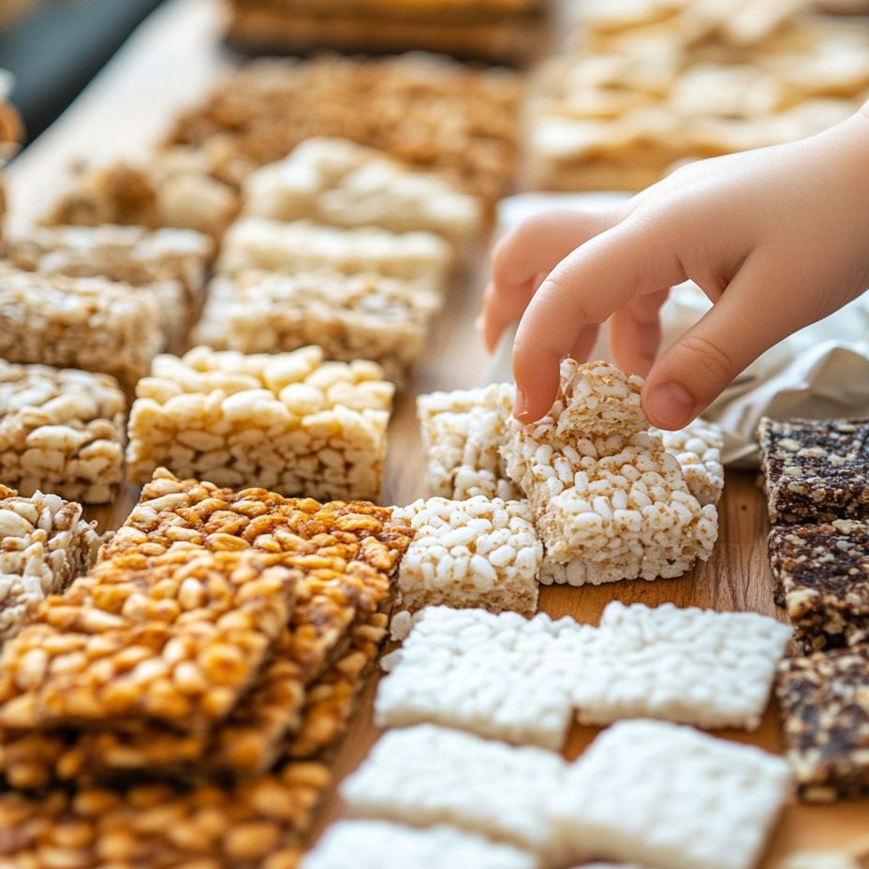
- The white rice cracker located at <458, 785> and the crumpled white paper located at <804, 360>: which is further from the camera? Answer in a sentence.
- The crumpled white paper is the farther one.
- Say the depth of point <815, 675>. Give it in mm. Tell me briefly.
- Around 326 millimeters.
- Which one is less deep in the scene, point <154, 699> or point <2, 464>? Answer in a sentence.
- I'd say point <154, 699>.
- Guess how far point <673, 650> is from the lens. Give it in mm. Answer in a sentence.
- Point <673, 650> sits about 334 millimeters away.
